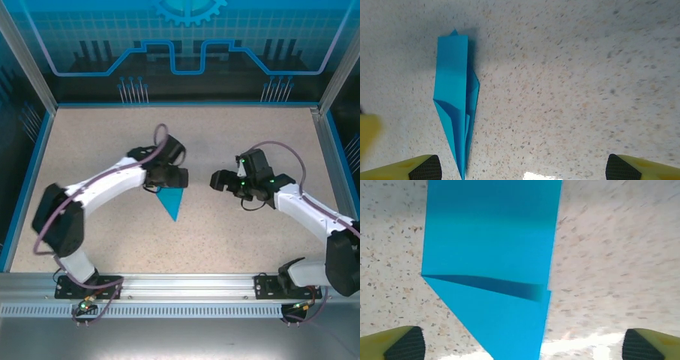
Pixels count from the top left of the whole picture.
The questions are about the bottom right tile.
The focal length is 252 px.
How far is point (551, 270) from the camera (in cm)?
20.0
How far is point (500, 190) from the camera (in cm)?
17.9
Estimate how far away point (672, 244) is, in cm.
21.1
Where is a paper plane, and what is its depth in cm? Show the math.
Pixel: (490, 260)
Edge pixels: (423, 258), (549, 272)
Span in the image = √((549 − 423)² + (272 − 258)²) = 127 px
Actual span ≈ 9.5 cm
Depth = focal length × actual span / span in the image = 252 × 9.5 / 127 = 18.9 cm
